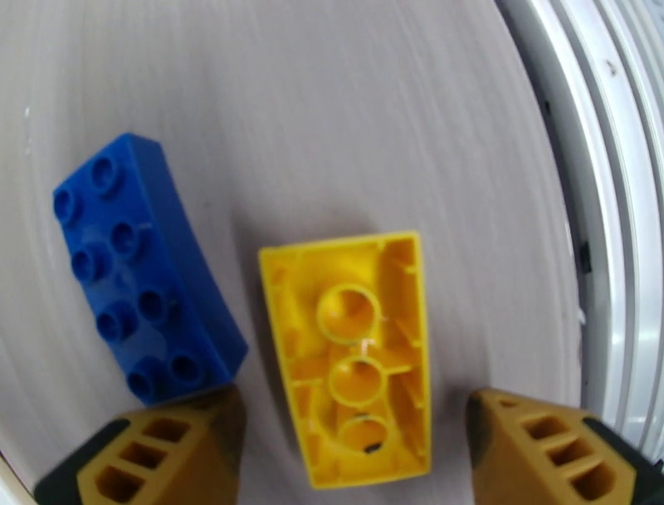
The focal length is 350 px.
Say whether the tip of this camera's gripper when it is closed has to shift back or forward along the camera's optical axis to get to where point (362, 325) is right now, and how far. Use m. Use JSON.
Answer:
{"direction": "back", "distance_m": 0.019}

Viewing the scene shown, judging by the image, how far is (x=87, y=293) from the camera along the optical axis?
2.63 inches

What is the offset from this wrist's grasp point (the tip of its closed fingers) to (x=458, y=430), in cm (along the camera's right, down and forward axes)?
(3.5, 1.4, 0.8)

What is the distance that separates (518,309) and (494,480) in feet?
0.17

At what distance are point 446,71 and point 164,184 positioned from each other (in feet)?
0.26

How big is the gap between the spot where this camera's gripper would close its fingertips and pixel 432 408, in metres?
0.03

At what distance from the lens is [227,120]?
3.26 inches

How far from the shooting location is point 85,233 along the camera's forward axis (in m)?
0.07

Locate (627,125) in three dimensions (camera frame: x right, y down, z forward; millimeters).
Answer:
(105, -43, 89)

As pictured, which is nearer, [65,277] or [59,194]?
[59,194]

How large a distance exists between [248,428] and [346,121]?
3.72 inches

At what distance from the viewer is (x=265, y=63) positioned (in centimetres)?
8.1

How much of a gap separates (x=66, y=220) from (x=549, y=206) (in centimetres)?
13.1

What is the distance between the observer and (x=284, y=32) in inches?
3.17

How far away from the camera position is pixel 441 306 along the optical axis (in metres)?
0.09

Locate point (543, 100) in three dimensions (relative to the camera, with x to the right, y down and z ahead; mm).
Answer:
(67, -48, 97)

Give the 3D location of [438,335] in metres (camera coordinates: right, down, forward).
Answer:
(0.026, 0.026, 0.093)

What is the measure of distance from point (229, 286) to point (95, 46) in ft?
0.31

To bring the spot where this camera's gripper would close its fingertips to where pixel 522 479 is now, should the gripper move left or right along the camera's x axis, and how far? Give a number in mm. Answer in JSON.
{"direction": "right", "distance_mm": 35}

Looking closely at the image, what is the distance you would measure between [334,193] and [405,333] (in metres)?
0.04

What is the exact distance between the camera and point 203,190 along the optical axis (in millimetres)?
85

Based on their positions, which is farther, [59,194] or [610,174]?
[610,174]

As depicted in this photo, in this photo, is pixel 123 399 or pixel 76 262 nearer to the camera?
pixel 76 262

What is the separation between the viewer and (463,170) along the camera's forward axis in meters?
0.09

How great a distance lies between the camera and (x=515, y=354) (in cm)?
9.5
